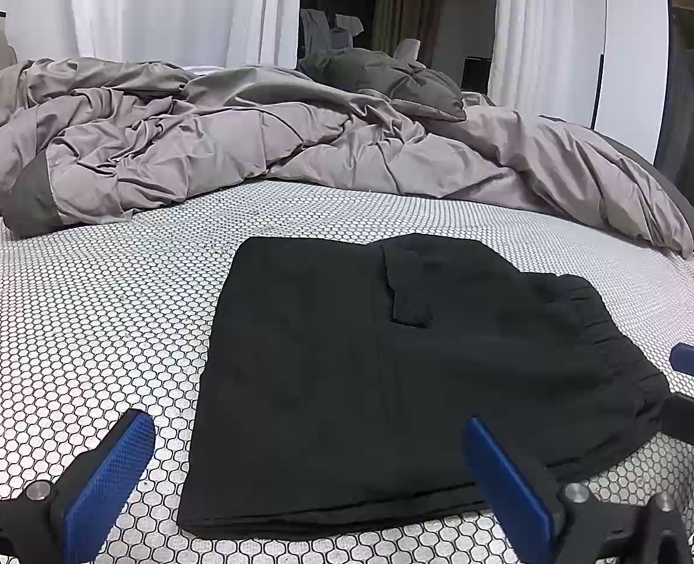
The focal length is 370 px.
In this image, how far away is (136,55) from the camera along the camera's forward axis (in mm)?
1482

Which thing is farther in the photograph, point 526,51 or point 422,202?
point 526,51

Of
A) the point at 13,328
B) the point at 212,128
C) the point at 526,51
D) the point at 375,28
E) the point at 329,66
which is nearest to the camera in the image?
the point at 13,328

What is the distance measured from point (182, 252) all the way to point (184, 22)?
6.106ft

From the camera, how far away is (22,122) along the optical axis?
462 millimetres

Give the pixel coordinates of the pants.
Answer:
(395, 373)

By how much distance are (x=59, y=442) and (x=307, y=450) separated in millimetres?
143

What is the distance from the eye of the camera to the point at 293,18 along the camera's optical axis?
5.237ft

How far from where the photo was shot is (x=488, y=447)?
89 millimetres

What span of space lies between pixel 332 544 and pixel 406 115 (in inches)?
30.51

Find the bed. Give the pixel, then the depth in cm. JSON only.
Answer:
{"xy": [19, 350], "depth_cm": 19.8}

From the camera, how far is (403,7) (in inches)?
134.82

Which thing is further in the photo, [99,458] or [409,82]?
[409,82]

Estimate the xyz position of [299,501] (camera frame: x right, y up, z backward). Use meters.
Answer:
(-0.019, -0.094, -0.137)

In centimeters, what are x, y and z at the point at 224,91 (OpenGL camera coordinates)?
(-24.9, 41.4, -67.8)

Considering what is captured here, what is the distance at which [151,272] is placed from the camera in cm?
32.8

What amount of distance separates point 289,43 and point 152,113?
140.4 cm

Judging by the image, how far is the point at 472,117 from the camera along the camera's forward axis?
693 mm

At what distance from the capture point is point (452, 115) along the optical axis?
0.703 metres
